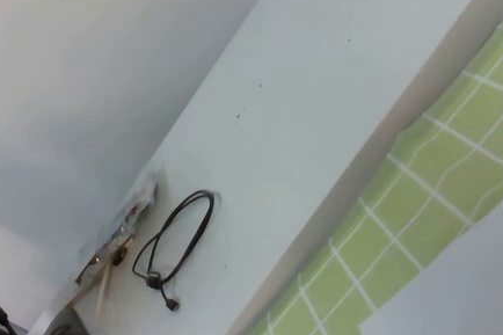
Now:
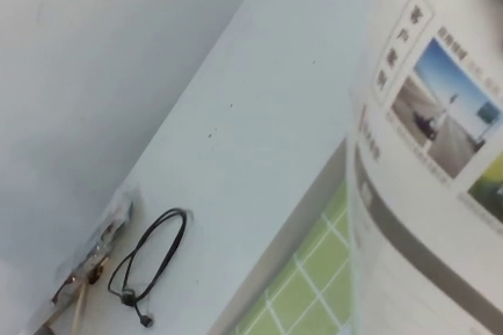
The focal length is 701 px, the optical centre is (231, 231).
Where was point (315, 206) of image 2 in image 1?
[351, 190]
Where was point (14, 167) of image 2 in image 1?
[38, 146]
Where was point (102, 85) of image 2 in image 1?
[127, 63]
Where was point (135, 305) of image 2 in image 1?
[160, 288]
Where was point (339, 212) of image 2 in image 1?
[378, 196]
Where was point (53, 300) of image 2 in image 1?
[77, 281]
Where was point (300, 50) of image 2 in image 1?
[335, 28]
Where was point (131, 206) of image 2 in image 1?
[156, 188]
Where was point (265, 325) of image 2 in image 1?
[299, 312]
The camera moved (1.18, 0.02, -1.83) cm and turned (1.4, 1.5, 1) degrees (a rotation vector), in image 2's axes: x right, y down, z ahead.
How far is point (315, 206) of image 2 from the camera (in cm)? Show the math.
Match in image 1: (351, 190)
Lens distortion: small
Corrected for the turn = (351, 190) rotated by (-1.4, -1.5, -1) degrees = (331, 205)
Shift in x = 331 - 315 = 16 px
Pixels from centre = 331 - 231 = 100 px
Depth = (focal length * move right - pixels from centre * move ahead) / shift = (701 * 1.18 - 100 * (-1.83)) / 16 = (827.18 - (-183)) / 16 = 1010.18 / 16 = 63.1 cm
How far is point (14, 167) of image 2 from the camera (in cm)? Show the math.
Match in image 1: (38, 146)
Lens distortion: small
Corrected for the turn = (38, 146) rotated by (-1.4, -1.5, -1) degrees = (17, 166)
Shift in x = 17 - 14 = 3 px, too small to triangulate
Estimated depth ≈ 157.7 cm
